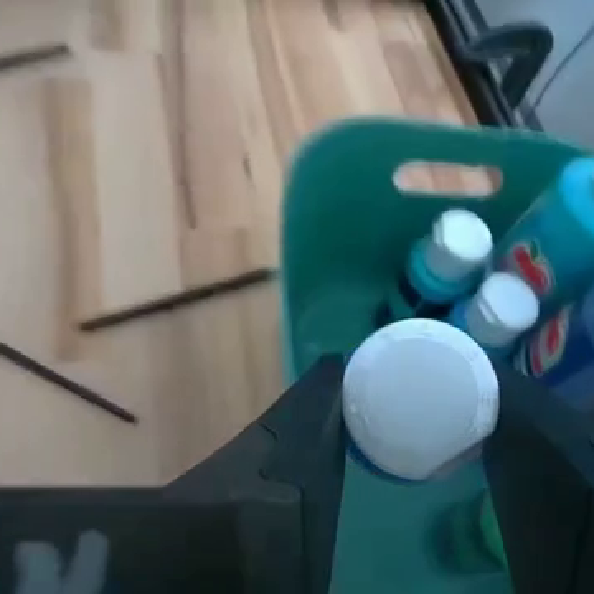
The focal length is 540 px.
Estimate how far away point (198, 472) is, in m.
0.06
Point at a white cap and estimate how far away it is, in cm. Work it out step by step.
Pixel: (421, 396)
Opposite edges: (350, 439), (483, 350)
Apparent size = sqrt((483 - 350)^2 + (439 - 350)^2) = 160 px
Physical size: about 2.7 cm
Depth = focal length * physical size / apparent size = 540 * 2.7 / 160 = 9.1 cm
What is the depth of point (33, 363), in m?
0.25
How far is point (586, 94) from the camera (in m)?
2.13
